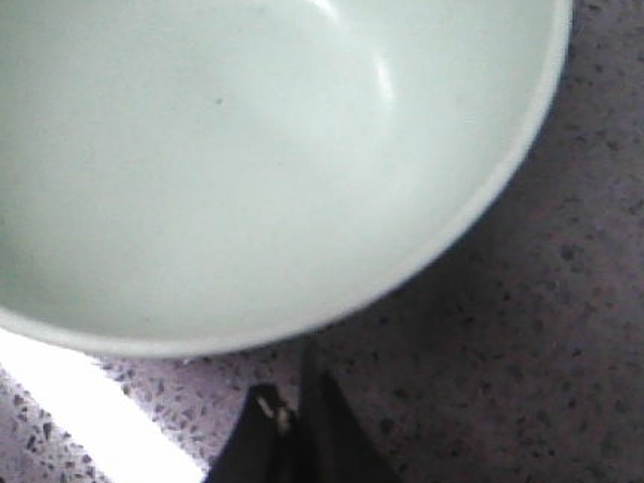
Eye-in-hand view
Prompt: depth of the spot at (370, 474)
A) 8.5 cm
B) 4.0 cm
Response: A

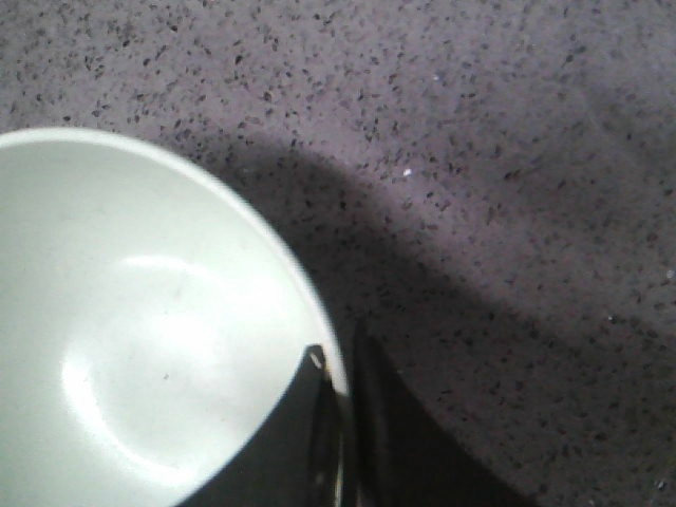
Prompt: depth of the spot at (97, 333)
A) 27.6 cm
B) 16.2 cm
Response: B

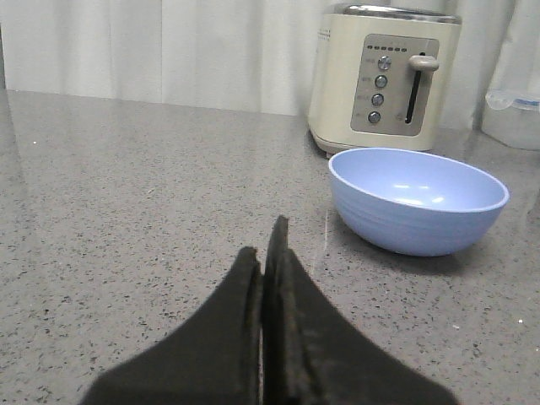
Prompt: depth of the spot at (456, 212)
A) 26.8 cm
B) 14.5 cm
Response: A

